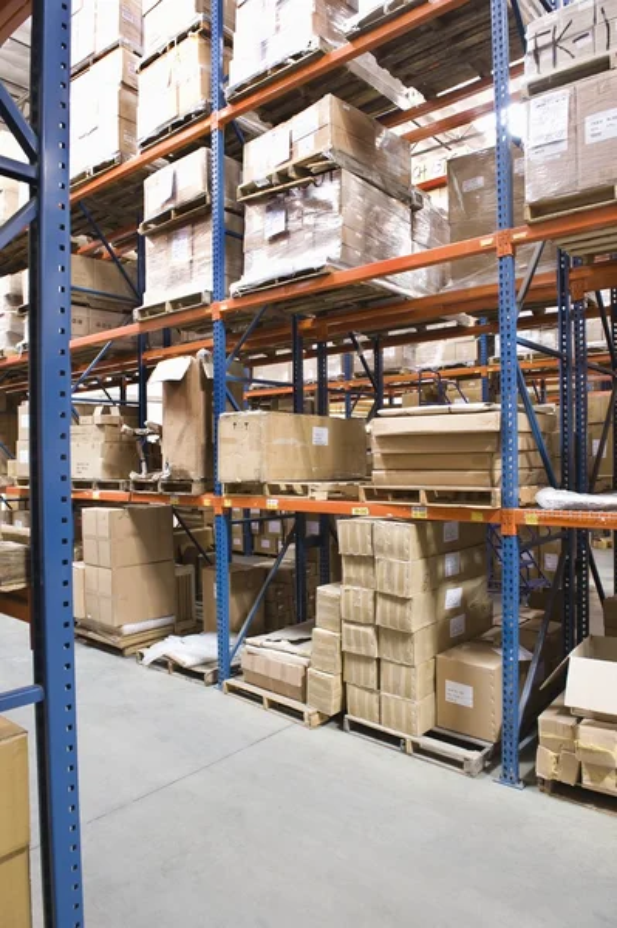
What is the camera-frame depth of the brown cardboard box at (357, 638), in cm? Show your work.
Edges: (341, 640), (377, 640)
Real span across the view ~ 25.4 cm
Span in the image = 377 - 341 = 36 px
Focal length ~ 660 px
Depth = focal length * real span / span in the image = 660 * 25.4 / 36 = 465.7 cm
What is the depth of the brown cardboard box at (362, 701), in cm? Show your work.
Edges: (346, 684), (379, 723)
Real span across the view ~ 36.2 cm
Span in the image = sqrt((379 - 346)**2 + (723 - 684)**2) = 51 px
Depth = focal length * real span / span in the image = 660 * 36.2 / 51 = 468.5 cm
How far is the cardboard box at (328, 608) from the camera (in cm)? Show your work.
Edges: (329, 584), (329, 631)
Real span across the view ~ 35.2 cm
Span in the image = 631 - 584 = 47 px
Depth = focal length * real span / span in the image = 660 * 35.2 / 47 = 494.3 cm
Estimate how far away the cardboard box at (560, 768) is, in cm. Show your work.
Edges: (535, 762), (579, 769)
Real span across the view ~ 25.8 cm
Span in the image = sqrt((579 - 535)**2 + (769 - 762)**2) = 45 px
Depth = focal length * real span / span in the image = 660 * 25.8 / 45 = 378.4 cm
